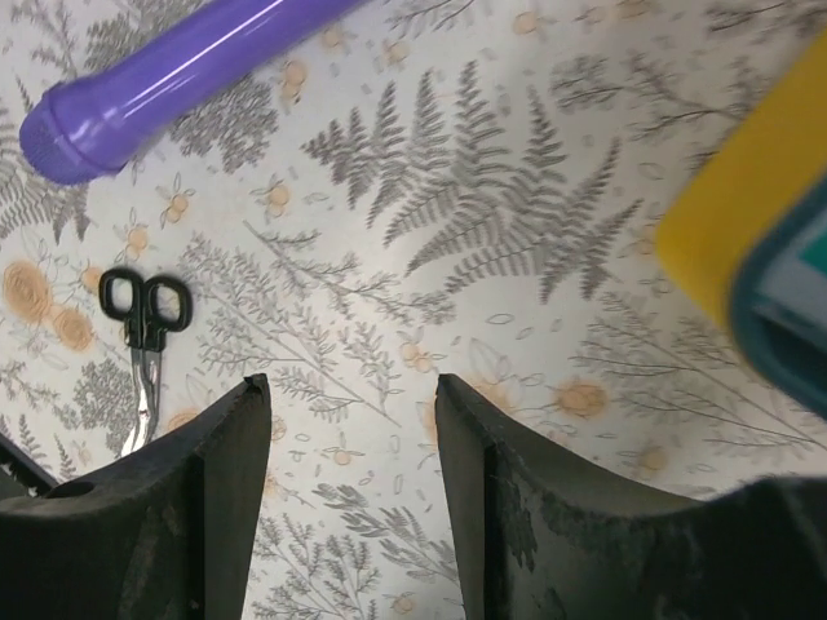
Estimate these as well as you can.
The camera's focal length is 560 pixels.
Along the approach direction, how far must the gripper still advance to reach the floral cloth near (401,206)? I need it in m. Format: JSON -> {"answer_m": 0.135}
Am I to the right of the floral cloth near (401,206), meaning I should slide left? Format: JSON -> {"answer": false}
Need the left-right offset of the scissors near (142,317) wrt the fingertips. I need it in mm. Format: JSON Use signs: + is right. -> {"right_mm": -126}
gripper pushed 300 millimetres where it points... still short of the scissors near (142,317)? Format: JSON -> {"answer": false}
